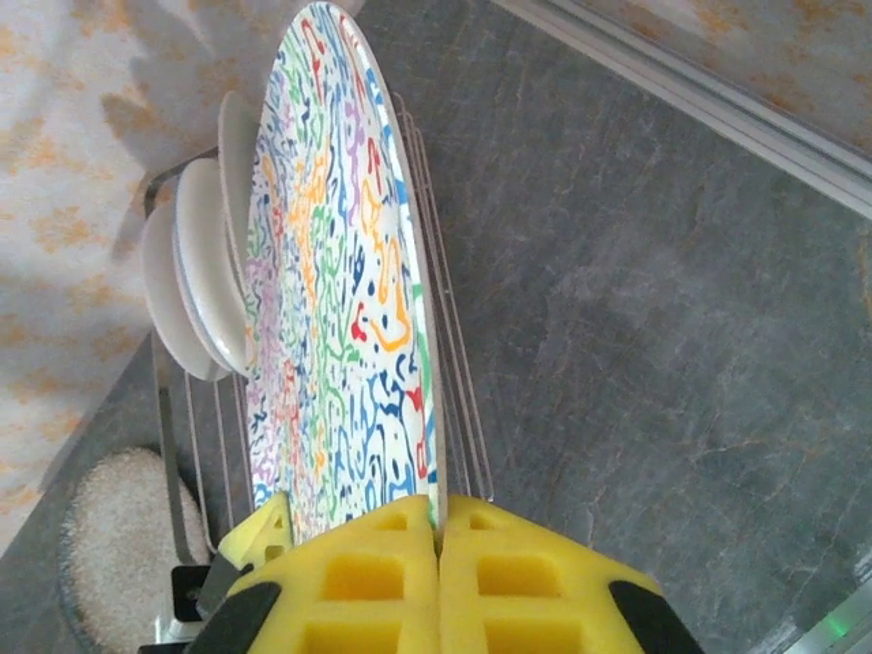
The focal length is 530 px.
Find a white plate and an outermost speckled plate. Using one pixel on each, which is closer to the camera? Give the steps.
White plate: pixel (165, 303), depth ≈ 45.2 cm
Outermost speckled plate: pixel (341, 334), depth ≈ 16.4 cm
Compare the depths: 16.4 < 45.2
Answer: outermost speckled plate
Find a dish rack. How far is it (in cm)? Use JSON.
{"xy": [468, 470], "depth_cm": 50.2}
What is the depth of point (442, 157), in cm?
54.6
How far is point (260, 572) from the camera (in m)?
0.066
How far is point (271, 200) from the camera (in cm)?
24.0
